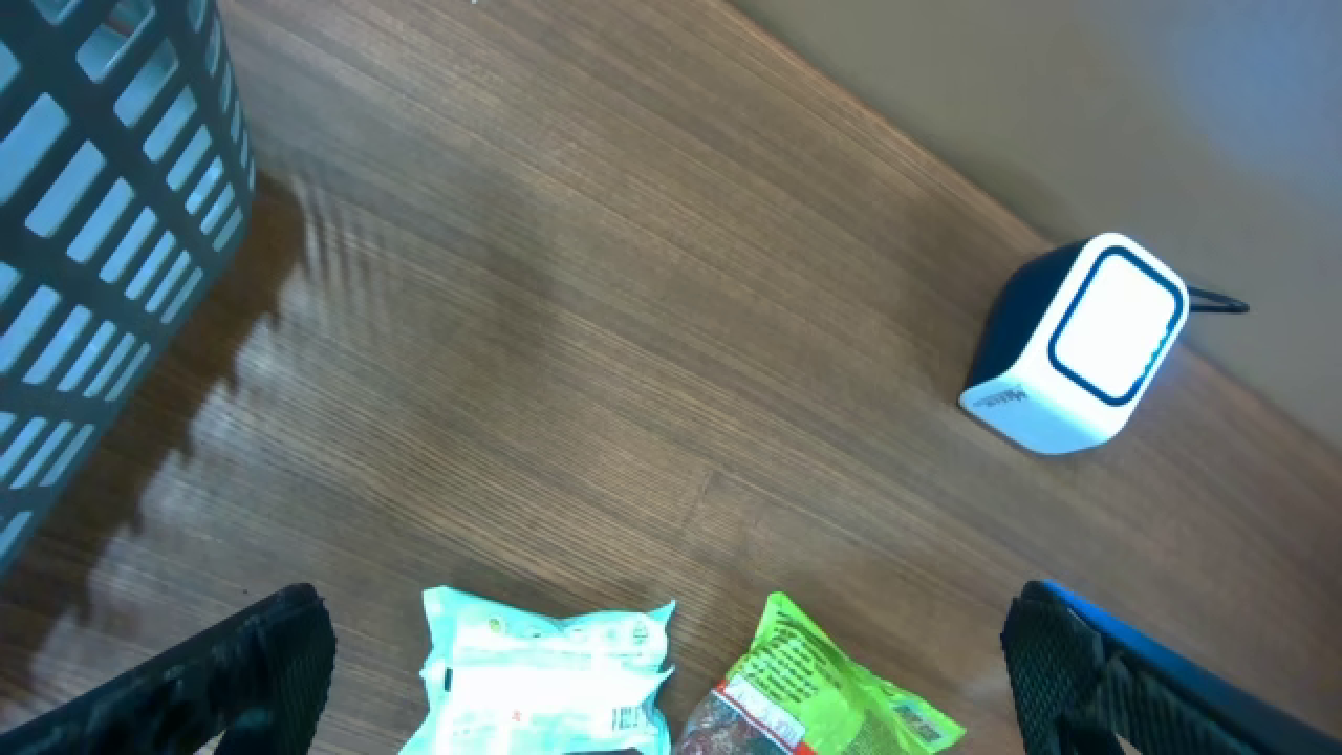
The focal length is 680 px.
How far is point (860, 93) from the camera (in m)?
0.474
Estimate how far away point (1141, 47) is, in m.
0.367
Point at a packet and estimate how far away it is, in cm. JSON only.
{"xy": [542, 682], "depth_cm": 31.2}
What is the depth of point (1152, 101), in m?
0.390
